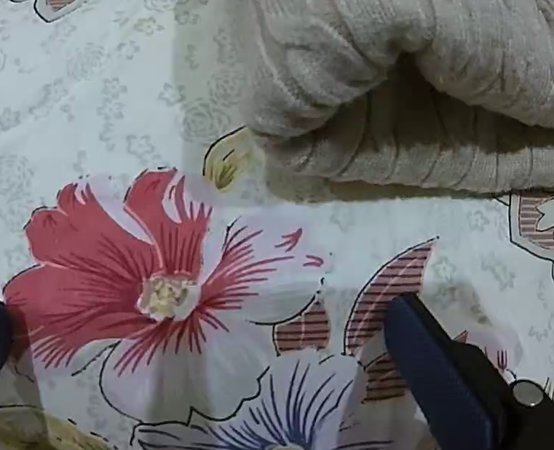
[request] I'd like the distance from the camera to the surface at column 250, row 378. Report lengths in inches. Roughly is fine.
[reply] 4
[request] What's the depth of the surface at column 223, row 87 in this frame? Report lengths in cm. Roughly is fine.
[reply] 12
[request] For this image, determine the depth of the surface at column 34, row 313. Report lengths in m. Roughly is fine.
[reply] 0.10
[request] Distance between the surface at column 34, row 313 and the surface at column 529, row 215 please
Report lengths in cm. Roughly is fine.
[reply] 15
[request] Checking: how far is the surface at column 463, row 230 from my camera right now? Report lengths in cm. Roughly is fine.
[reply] 12
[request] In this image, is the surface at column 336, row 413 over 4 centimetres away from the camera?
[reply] yes
